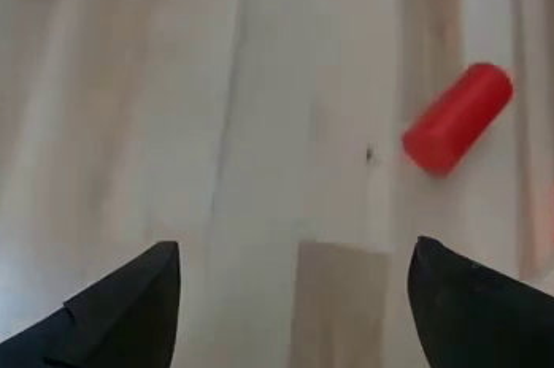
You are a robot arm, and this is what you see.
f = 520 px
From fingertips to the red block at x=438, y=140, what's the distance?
0.168 m
